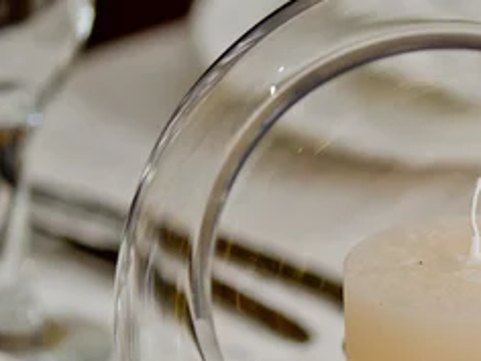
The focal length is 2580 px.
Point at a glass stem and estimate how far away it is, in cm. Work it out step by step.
Location: (7, 243)
Endpoints: (1, 129), (11, 341)
Apparent size = √((11 - 1)² + (341 - 129)²) = 212 px
True size ≈ 7.7 cm
Distance = focal length × true size / apparent size = 2580 × 7.7 / 212 = 93.7 cm
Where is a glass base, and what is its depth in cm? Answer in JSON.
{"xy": [56, 345], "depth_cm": 93.0}
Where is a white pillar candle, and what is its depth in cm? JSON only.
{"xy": [475, 347], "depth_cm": 69.8}
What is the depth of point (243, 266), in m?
0.76
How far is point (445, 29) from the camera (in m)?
0.67
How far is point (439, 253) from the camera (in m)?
0.72
